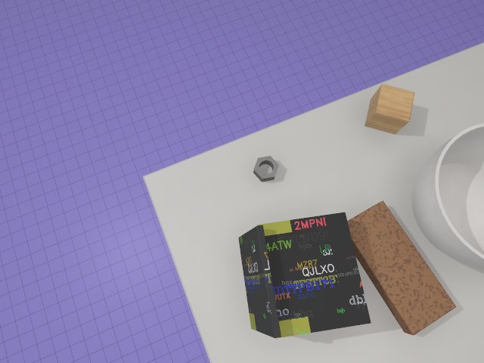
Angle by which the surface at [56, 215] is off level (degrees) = 0 degrees
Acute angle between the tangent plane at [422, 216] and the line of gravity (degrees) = 10 degrees
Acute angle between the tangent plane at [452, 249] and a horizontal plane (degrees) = 85 degrees
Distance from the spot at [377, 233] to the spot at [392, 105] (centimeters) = 14.5 cm
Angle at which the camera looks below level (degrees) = 74 degrees
